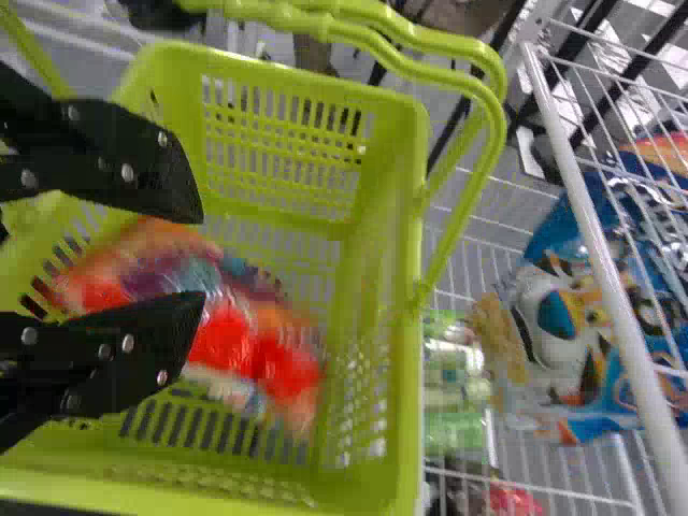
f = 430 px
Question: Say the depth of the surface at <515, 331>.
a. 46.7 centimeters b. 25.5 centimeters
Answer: a.

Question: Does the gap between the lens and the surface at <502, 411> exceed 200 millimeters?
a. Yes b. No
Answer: a.

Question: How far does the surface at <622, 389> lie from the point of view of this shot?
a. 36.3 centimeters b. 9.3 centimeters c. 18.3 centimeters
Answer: a.

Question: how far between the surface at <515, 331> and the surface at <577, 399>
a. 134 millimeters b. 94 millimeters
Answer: b.

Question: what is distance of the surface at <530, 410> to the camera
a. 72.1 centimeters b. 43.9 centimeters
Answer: b.

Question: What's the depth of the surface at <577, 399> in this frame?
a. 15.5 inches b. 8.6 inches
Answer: a.

